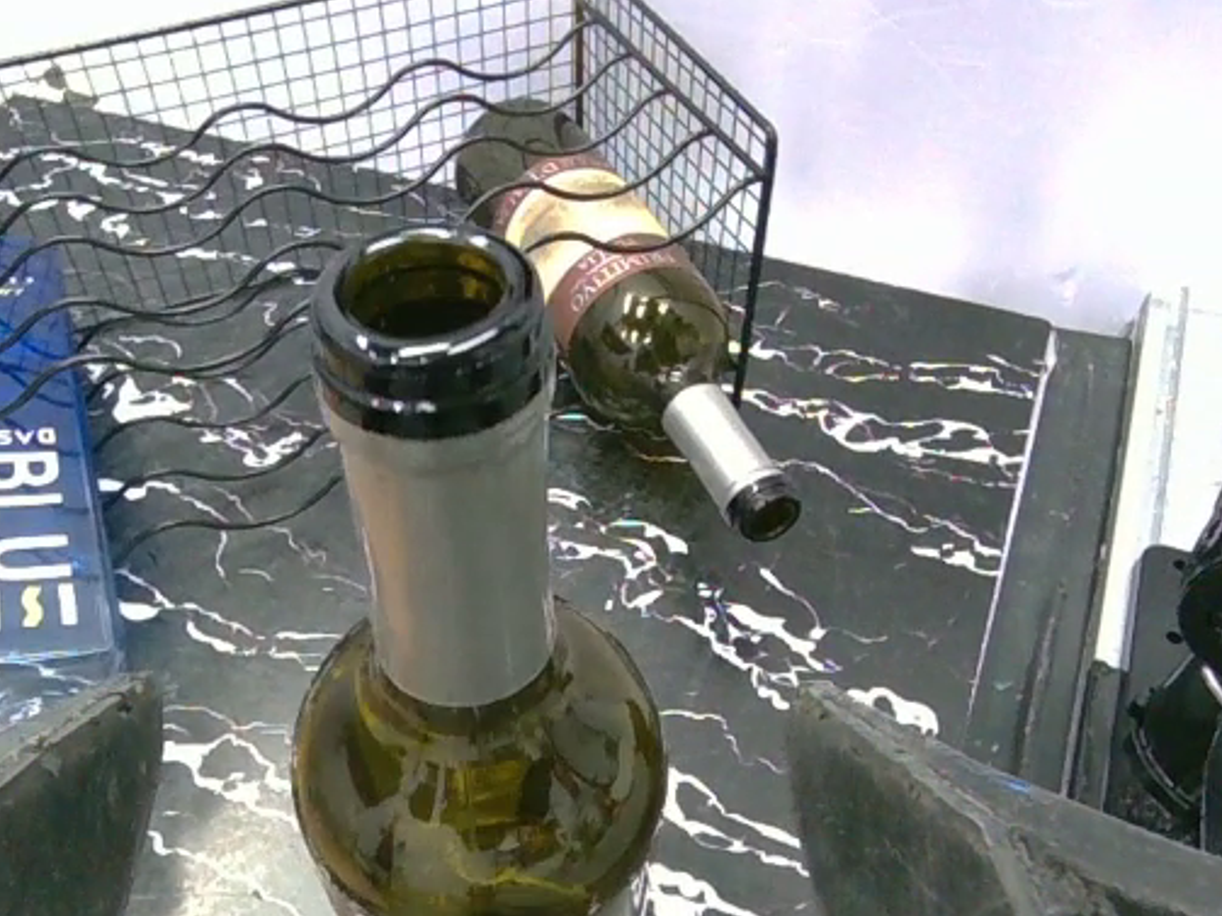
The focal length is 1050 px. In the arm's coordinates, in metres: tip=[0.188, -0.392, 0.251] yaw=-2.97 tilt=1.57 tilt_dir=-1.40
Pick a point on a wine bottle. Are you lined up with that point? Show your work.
Wine bottle: pixel (479, 773)
Where the gripper would land if lowered vertically: (481, 825)
Offset right in the image ≈ 0.000 m
Offset up in the image ≈ 0.006 m
Image right, in the arm's axes = (cos(yaw), sin(yaw)) = (cos(-2.97), sin(-2.97)) = (-0.985, -0.171)
Image up, in the arm's axes = (-sin(yaw), cos(yaw)) = (0.171, -0.985)
Move = offset right × image right + offset up × image up = 0.000 × (-0.985, -0.171) + 0.006 × (0.171, -0.985) = (0.001, -0.006) m
Target = tip + move = (0.188, -0.392) + (0.001, -0.006) = (0.189, -0.398) m
Length of the move = √(0.001² + (-0.006)²) = 0.006 m
Lined up (within 0.02 m)? 0.006 < 0.02, so yes
